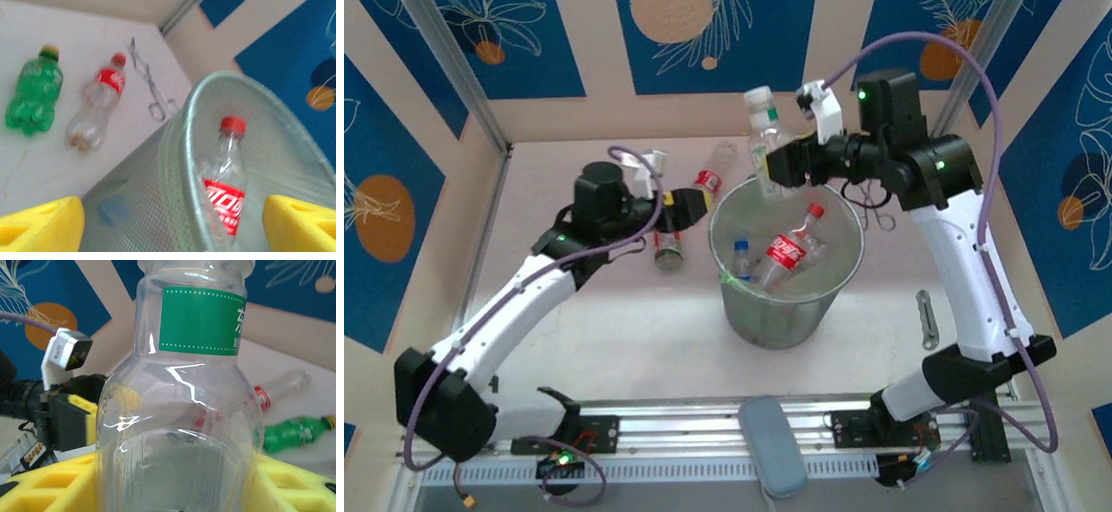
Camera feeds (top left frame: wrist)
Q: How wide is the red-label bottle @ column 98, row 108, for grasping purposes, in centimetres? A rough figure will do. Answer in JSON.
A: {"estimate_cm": 6}
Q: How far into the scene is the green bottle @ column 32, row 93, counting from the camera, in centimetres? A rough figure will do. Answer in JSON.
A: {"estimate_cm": 34}
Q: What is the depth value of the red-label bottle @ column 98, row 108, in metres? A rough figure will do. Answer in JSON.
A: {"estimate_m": 0.41}
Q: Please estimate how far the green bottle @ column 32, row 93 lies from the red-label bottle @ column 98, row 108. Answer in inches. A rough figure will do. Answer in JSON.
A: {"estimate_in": 4}
